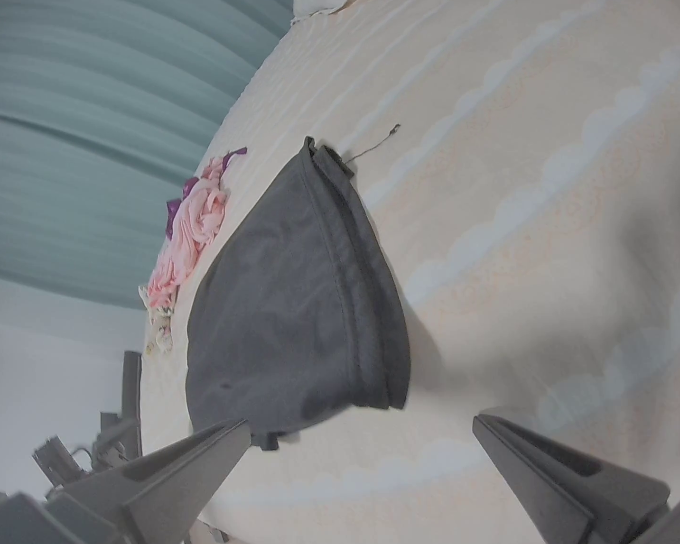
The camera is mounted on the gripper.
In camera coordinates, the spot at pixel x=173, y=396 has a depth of 17.4 inches.
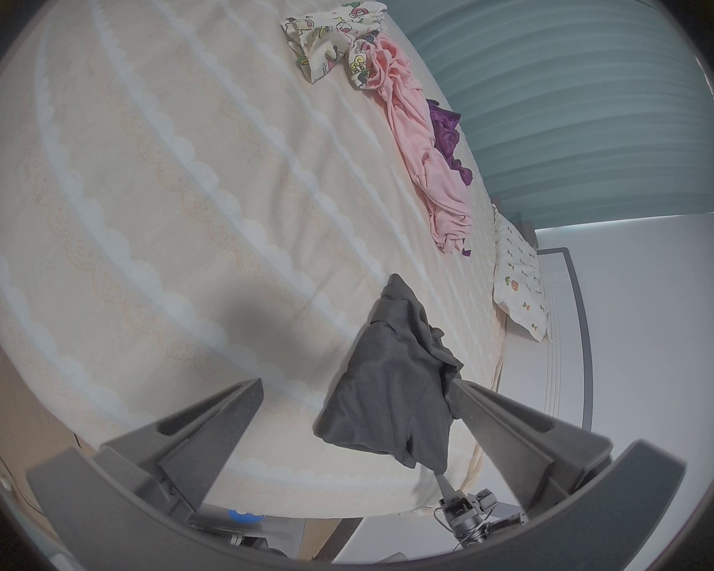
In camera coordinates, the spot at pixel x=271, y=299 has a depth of 6.0 inches.
